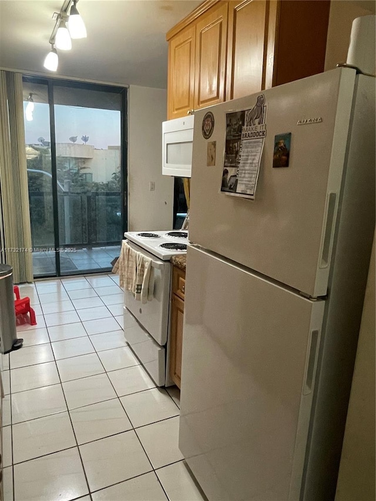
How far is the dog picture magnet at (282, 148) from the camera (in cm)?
96.3
